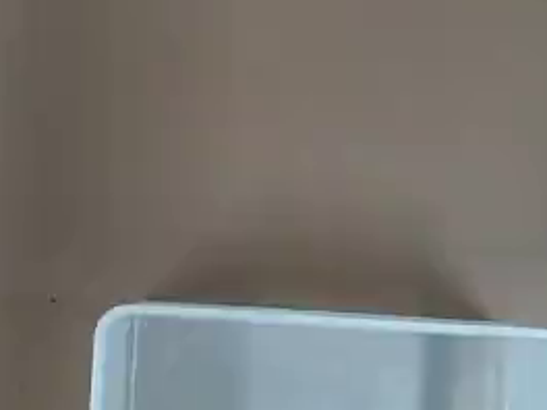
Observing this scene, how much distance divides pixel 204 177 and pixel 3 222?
0.118 metres

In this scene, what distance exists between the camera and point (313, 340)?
0.464m

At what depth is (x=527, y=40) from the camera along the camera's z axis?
0.482 meters

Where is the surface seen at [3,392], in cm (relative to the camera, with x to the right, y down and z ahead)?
(-15.5, 10.8, 44.2)

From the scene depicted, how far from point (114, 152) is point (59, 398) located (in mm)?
145

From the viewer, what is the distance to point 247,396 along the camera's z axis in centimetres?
45.9

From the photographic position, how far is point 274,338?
46.1cm

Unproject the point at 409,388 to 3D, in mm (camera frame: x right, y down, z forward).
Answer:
(76, 105, 471)

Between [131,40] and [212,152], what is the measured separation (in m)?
0.078

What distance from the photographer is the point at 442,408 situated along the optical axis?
474 mm

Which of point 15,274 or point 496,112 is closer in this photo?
point 15,274

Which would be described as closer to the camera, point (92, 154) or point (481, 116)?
point (92, 154)

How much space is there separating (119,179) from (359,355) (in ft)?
0.557

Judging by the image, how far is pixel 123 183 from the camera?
0.451 m

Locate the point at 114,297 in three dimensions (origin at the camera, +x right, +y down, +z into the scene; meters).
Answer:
(-0.091, 0.053, 0.450)

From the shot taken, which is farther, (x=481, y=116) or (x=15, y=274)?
(x=481, y=116)

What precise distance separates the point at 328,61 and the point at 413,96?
5.2 cm

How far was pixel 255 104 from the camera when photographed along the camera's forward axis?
0.462m

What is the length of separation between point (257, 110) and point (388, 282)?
12.3 centimetres

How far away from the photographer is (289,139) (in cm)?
46.4

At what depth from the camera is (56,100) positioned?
447 millimetres
